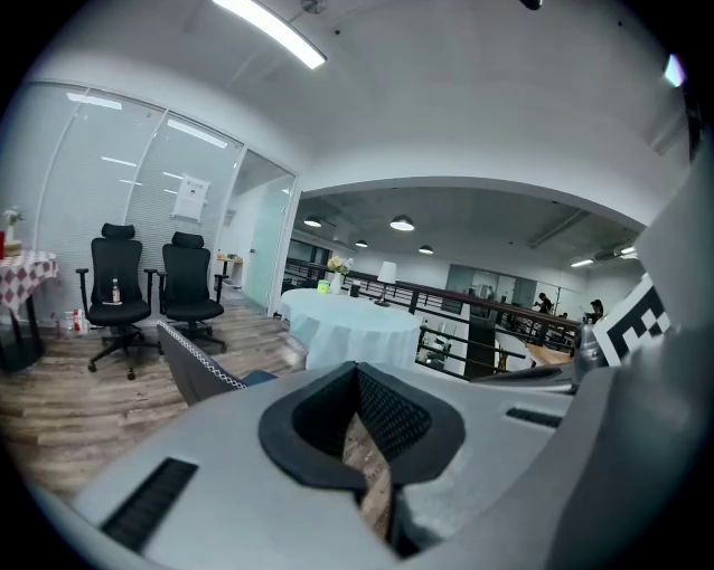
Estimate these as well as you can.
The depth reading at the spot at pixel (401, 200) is 15.4 ft.
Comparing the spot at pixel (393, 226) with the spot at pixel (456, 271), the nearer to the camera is the spot at pixel (393, 226).
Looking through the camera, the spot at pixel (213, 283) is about 5.5 ft away.
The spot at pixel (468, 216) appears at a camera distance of 14.4 ft.
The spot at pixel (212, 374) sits 0.7 ft from the camera.
